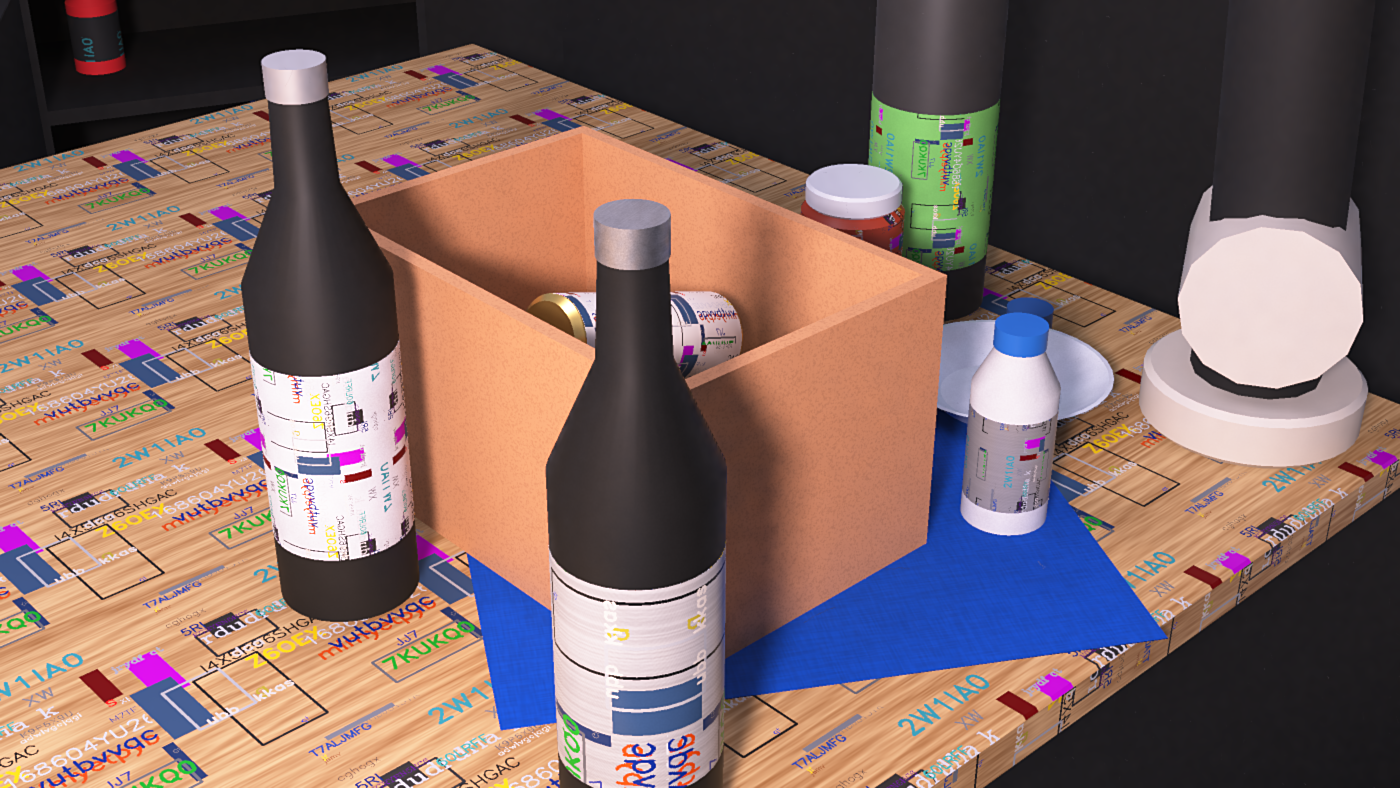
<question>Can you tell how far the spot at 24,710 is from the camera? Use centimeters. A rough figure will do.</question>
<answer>From where the picture was taken, the spot at 24,710 is about 91 centimetres away.</answer>
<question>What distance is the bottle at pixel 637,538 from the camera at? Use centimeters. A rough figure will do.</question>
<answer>The distance between the camera and the bottle at pixel 637,538 comes out to 73 centimetres.</answer>
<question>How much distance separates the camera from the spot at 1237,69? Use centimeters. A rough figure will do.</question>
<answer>Measured from the camera, the spot at 1237,69 is 105 centimetres away.</answer>
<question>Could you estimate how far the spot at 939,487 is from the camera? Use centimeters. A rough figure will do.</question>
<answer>Measured from the camera, the spot at 939,487 is 110 centimetres away.</answer>
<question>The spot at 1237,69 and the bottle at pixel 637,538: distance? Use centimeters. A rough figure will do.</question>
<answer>The spot at 1237,69 and the bottle at pixel 637,538 sit about 52 centimetres from each other.</answer>
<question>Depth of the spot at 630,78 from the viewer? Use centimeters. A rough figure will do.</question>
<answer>Along the camera's viewing axis, the spot at 630,78 is 186 centimetres out.</answer>
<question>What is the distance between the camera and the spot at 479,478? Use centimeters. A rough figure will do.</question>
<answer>The distance between the camera and the spot at 479,478 comes out to 99 centimetres.</answer>
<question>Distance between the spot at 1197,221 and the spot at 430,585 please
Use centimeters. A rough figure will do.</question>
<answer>The spot at 1197,221 and the spot at 430,585 are 53 centimetres apart.</answer>
